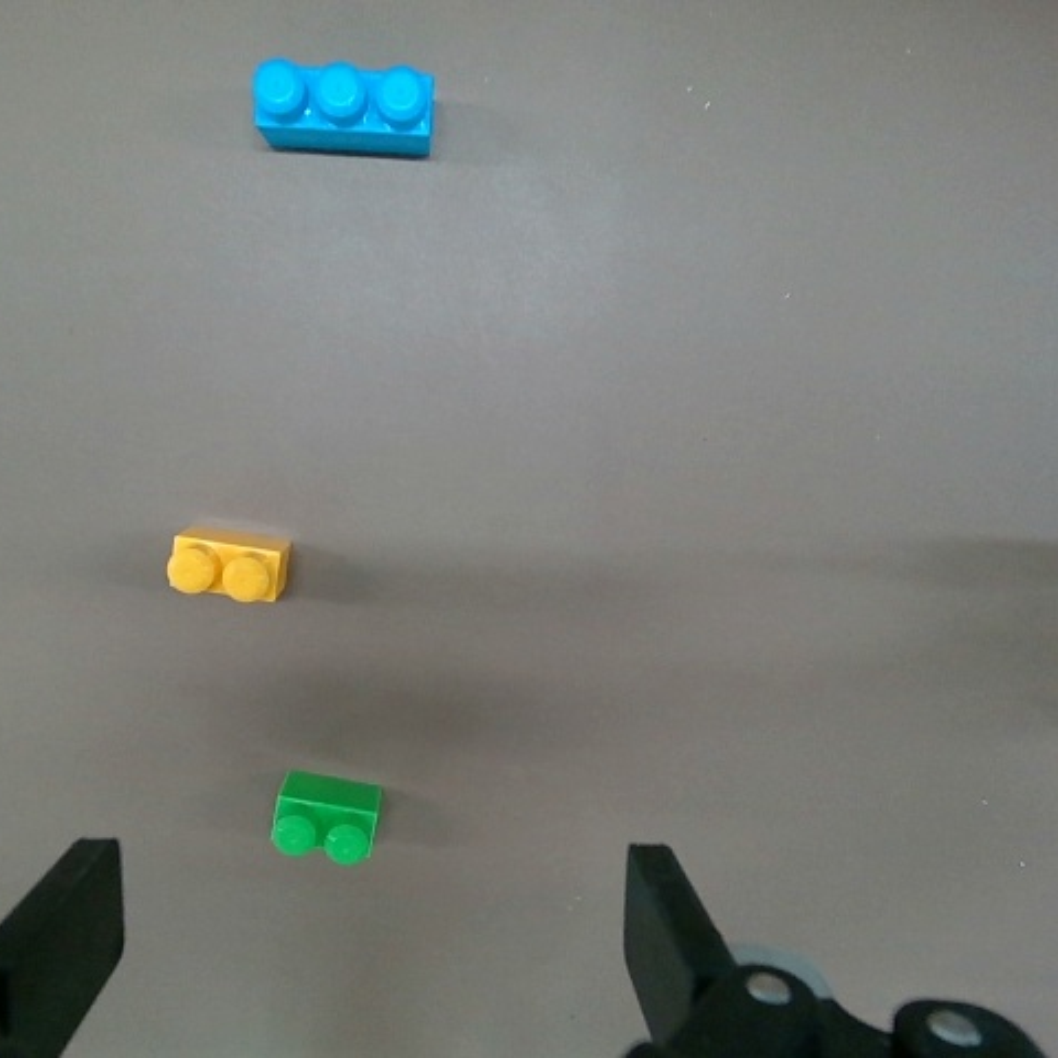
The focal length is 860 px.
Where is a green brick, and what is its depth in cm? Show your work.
Pixel: (327, 812)
Edge pixels: (274, 809), (378, 828)
Span in the image = √((378 − 274)² + (828 − 809)²) = 106 px
Physical span ≈ 6.5 cm
Depth = focal length × physical span ÷ span in the image = 860 × 6.5 ÷ 106 = 52.7 cm
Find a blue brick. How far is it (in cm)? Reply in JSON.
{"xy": [344, 106], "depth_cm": 43.8}
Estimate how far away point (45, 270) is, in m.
0.50
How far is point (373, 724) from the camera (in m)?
0.55
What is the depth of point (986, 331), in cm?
51.2
